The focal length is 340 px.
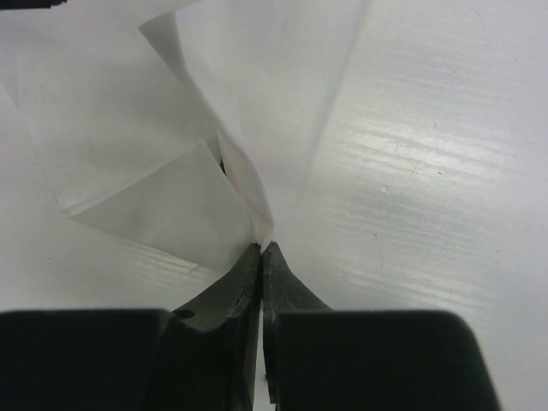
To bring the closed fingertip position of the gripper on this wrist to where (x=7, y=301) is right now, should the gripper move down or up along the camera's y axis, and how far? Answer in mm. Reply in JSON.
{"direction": "down", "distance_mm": 30}

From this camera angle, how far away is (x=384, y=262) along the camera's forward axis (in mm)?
166

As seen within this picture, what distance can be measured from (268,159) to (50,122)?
0.110 metres

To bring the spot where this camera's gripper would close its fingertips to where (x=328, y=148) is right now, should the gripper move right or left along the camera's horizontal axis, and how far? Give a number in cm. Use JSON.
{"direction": "right", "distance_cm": 3.0}

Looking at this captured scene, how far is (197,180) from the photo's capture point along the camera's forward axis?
0.165 m

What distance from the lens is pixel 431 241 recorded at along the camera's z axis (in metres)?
0.164

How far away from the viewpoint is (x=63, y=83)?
162 mm

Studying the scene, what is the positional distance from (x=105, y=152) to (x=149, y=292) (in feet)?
0.240

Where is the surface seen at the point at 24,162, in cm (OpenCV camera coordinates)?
(-12.6, -2.3, 16.8)

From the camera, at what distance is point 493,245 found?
16.3 centimetres

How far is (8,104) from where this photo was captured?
0.543ft

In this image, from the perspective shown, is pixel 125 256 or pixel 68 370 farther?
pixel 125 256

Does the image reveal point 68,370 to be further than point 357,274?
No

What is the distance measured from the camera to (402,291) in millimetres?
167

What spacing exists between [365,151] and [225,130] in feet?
0.220

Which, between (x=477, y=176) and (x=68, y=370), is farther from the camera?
(x=477, y=176)

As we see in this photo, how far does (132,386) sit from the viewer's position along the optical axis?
0.030 metres

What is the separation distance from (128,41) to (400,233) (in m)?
0.159

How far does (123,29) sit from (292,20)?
0.263ft

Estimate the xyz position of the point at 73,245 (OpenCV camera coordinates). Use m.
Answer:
(-0.104, 0.019, 0.172)

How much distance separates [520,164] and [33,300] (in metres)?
0.253

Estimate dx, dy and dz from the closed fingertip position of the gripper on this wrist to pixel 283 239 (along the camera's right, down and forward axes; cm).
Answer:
(0.9, -0.4, 1.8)

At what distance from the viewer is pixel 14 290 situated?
0.175 m

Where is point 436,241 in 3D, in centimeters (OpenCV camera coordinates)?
(7.8, 1.6, 16.4)

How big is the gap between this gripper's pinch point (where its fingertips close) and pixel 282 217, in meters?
0.023
